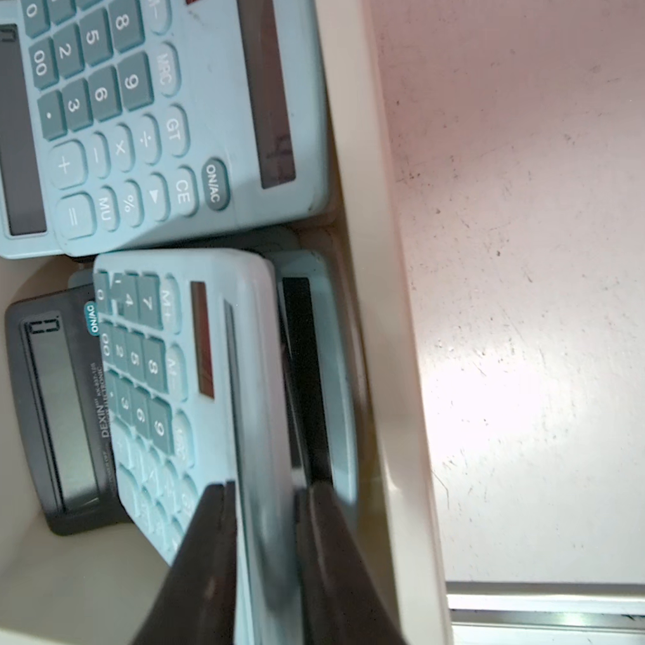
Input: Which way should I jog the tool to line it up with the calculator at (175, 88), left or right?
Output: Left, judging by the image.
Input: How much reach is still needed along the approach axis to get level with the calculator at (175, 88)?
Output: 11.0 centimetres in the pointing direction.
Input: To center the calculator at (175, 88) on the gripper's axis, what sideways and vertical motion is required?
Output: Move 3.9 centimetres to the left and 7.2 centimetres up.
